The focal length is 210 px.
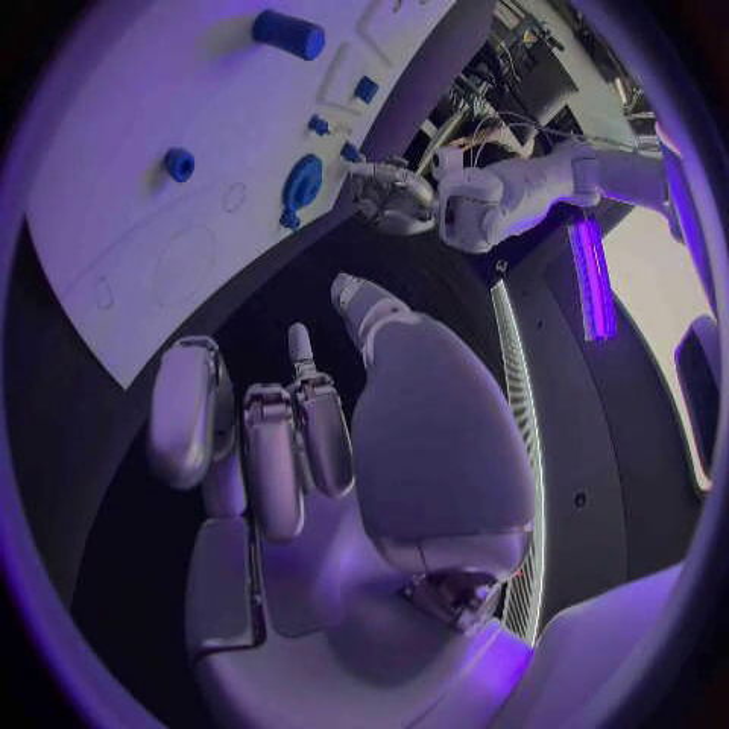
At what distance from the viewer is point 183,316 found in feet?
0.509

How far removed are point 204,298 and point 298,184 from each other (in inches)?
5.61

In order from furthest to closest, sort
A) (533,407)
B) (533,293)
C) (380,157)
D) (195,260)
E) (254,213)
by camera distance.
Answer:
(533,293)
(533,407)
(380,157)
(254,213)
(195,260)

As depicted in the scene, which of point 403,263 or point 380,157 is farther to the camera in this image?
point 403,263

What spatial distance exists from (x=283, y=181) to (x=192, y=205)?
0.111 m

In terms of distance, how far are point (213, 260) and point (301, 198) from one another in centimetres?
11.4

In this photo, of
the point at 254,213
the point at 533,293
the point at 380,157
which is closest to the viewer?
the point at 254,213

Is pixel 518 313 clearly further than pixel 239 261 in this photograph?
Yes

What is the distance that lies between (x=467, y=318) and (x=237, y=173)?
1818 mm

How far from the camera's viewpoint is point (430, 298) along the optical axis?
1.360m

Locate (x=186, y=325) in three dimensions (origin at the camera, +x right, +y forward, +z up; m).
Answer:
(-0.189, 0.176, 0.035)

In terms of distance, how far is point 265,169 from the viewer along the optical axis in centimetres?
14.2

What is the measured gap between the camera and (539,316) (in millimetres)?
1527

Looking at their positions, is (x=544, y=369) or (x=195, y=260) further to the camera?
(x=544, y=369)

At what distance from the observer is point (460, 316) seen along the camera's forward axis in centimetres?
154.5

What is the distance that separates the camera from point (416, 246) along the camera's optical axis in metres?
1.528

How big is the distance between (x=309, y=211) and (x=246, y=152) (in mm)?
185

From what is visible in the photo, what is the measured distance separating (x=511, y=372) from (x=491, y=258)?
1251mm

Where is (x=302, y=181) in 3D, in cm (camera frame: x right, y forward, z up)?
(-6.3, 19.1, 16.6)

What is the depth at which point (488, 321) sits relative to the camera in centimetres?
191.0

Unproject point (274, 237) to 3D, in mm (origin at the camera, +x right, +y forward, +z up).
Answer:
(-114, 243, 137)

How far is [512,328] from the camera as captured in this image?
1.824m

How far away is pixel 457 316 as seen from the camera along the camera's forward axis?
1.515 m
